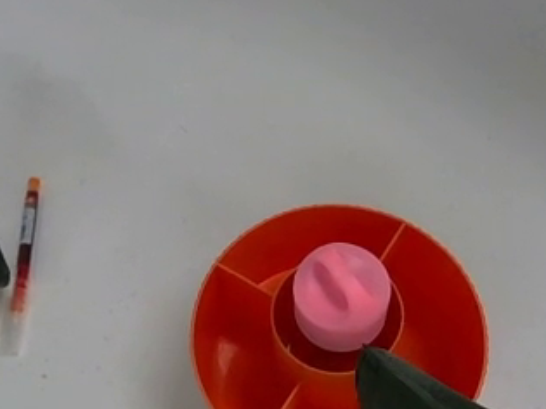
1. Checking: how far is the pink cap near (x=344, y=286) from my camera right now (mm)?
The distance between the camera and the pink cap near (x=344, y=286) comes out to 286 mm.
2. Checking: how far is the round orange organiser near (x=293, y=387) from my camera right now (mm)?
The distance between the camera and the round orange organiser near (x=293, y=387) comes out to 338 mm.
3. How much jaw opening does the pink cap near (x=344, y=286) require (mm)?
The real-world width of the pink cap near (x=344, y=286) is close to 40 mm.
